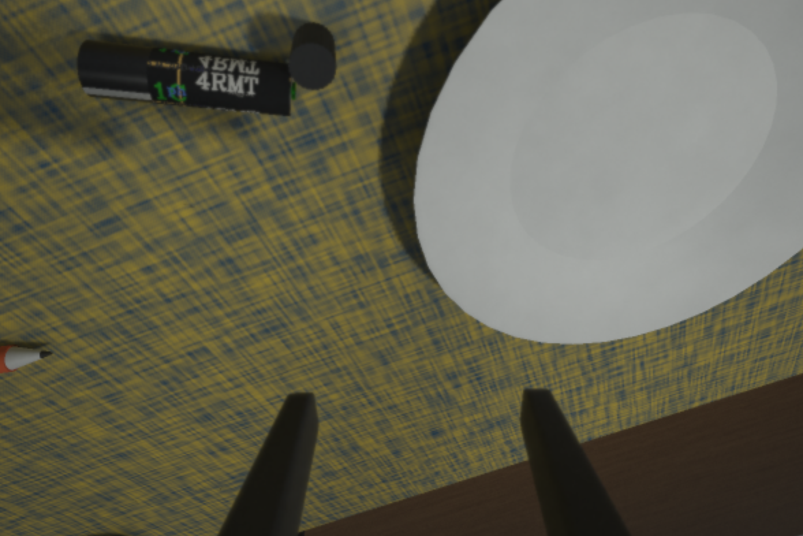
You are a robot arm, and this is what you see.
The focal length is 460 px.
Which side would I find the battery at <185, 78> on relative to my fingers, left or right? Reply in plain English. The answer is left.
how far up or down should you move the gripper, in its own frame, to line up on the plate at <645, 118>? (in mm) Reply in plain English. 29 mm up.
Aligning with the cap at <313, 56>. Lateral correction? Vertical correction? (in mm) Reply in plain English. 32 mm left and 60 mm up to line up with the cap at <313, 56>.
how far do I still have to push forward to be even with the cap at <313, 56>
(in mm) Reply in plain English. It's 81 mm.
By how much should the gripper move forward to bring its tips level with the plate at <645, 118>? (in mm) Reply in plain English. About 129 mm.
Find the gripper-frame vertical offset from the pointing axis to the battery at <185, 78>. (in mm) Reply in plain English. Move 53 mm up.
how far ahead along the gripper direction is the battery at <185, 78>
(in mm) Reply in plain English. Something like 85 mm.
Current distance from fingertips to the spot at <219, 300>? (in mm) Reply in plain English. It's 165 mm.
